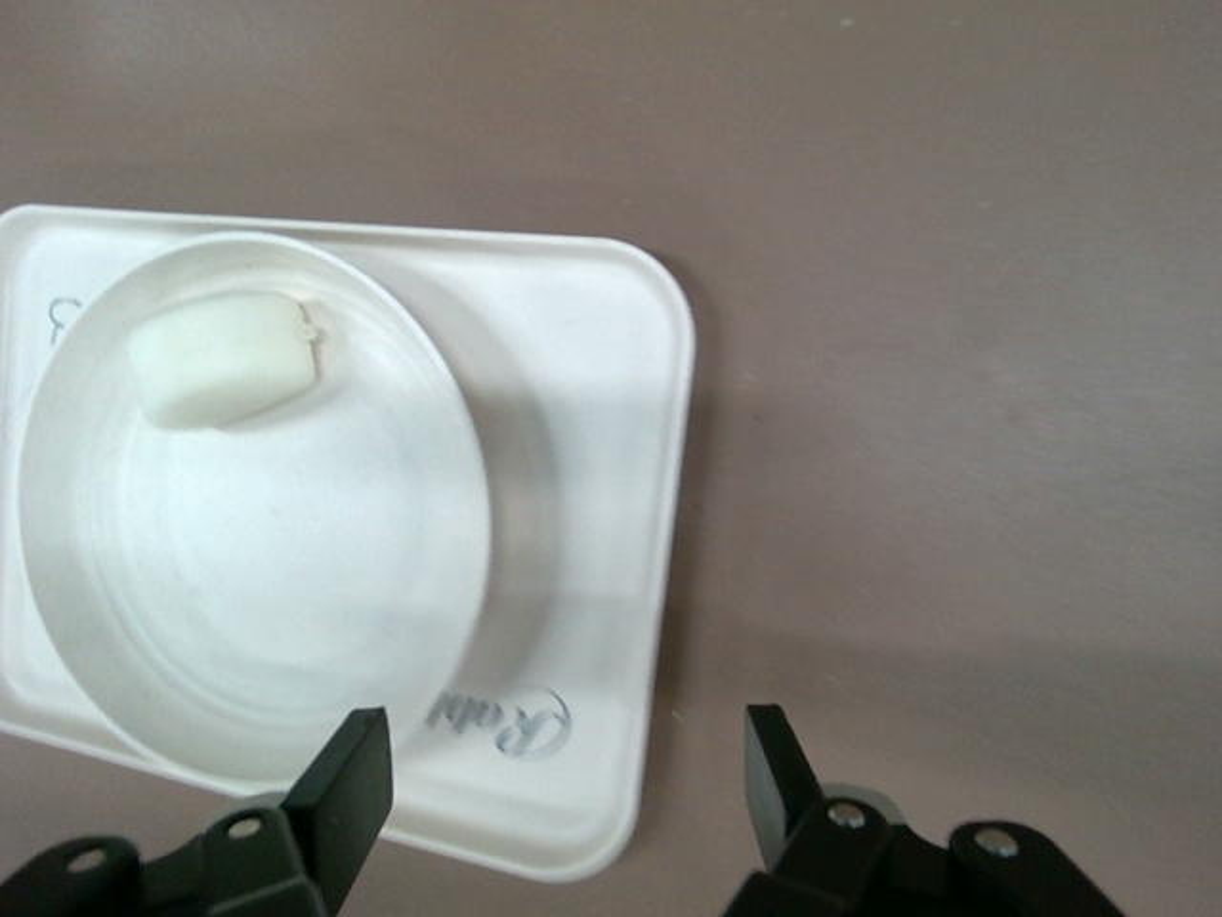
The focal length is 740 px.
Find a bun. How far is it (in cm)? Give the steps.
Location: (220, 362)
Edge pixels: (204, 299), (244, 419)
Span in pixels = sqrt((244 - 204)^2 + (419 - 299)^2) = 126 px
True span ≈ 4.4 cm
Distance = focal length * true span / span in pixels = 740 * 4.4 / 126 = 25.8 cm
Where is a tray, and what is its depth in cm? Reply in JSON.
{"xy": [621, 575], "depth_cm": 25.4}
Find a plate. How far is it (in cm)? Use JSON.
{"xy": [251, 575], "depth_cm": 28.8}
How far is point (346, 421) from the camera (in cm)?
27.5
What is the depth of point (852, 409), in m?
0.238
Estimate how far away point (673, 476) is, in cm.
24.5
